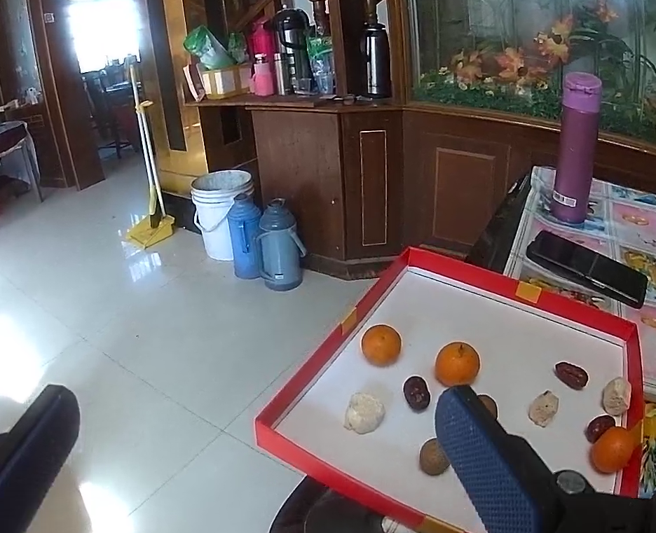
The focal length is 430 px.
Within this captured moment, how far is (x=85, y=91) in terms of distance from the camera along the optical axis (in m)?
2.996

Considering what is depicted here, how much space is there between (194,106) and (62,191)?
2052 mm

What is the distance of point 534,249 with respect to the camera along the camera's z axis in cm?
49.7

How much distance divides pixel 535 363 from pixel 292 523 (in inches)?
9.36

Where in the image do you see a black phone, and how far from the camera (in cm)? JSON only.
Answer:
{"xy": [585, 268], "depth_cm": 46.2}

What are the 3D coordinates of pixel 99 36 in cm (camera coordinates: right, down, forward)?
(-221.0, -235.8, 345.1)

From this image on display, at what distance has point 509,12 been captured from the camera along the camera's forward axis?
1212 mm

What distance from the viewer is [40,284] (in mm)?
1917

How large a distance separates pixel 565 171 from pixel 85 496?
53.66 inches

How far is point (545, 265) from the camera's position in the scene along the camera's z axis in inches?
19.11

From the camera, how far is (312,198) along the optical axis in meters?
1.753

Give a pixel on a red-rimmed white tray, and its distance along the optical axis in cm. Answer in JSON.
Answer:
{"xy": [508, 282], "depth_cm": 40.3}

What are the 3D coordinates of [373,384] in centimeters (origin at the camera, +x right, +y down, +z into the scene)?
(3.7, 9.0, 32.3)

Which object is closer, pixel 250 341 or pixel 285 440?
pixel 285 440

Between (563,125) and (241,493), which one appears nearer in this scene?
(563,125)

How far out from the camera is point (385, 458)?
0.267 metres

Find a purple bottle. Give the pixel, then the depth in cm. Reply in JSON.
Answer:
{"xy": [575, 153], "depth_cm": 55.2}

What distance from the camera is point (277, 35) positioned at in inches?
67.17

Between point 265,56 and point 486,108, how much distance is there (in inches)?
37.01

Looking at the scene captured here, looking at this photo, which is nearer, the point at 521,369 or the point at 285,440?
the point at 285,440
